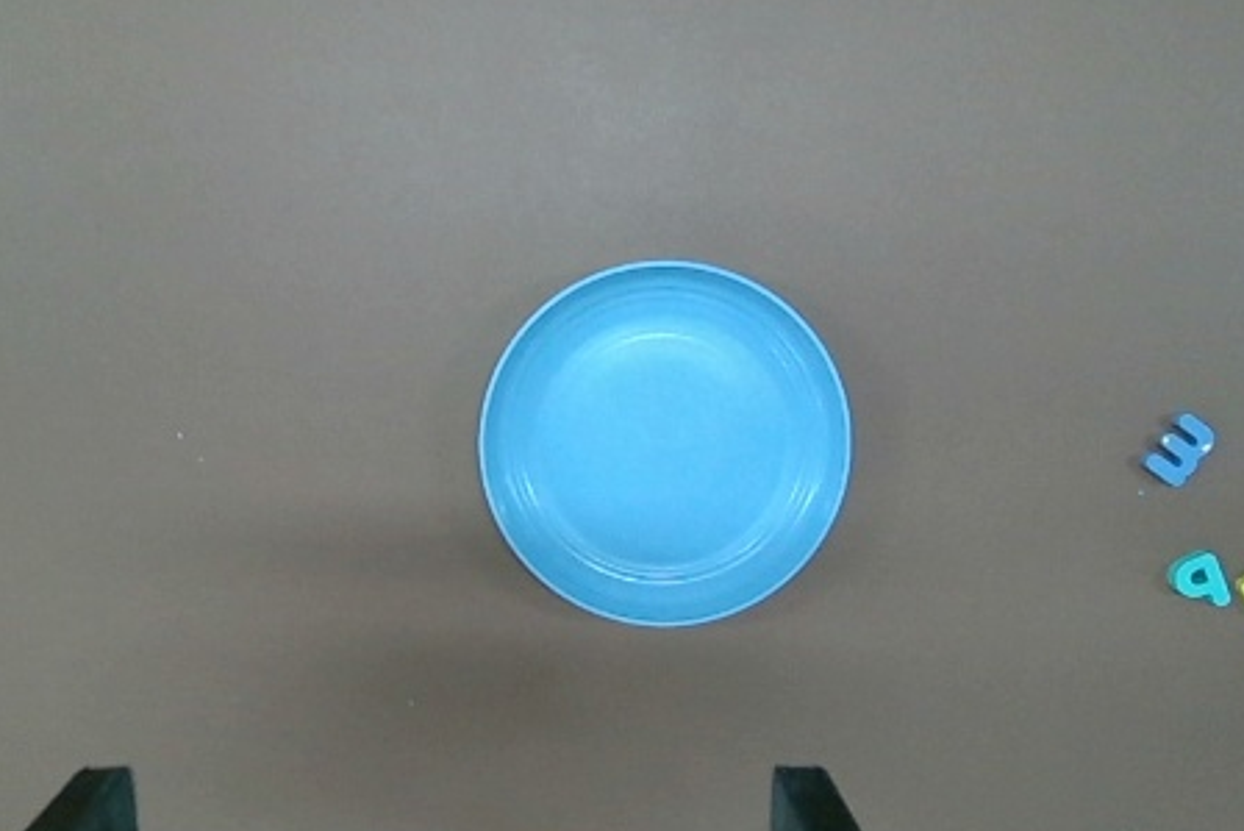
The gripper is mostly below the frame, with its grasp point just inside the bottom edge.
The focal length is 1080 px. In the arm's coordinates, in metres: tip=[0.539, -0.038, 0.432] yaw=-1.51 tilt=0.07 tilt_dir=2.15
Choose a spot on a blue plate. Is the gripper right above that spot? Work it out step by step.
Blue plate: pixel (667, 412)
Spot straight below the gripper: (552, 403)
Error right in the picture ≈ 0.063 m
Error up in the picture ≈ -0.006 m
Picture right, in the arm's axes = (cos(yaw), sin(yaw)) = (cos(-1.51), sin(-1.51)) = (0.061, -0.998)
Picture up, in the arm's axes = (-sin(yaw), cos(yaw)) = (0.998, 0.061)
Move = error right × picture right + error up × picture up = 0.063 × (0.061, -0.998) + (-0.006) × (0.998, 0.061) = (-0.002, -0.063) m
Target = tip + move = (0.539, -0.038) + (-0.002, -0.063) = (0.537, -0.101) m
Length of the move = √((-0.002)² + (-0.063)²) = 0.063 m
Lined up (within 0.02 m)? 0.063 ≥ 0.02, so no
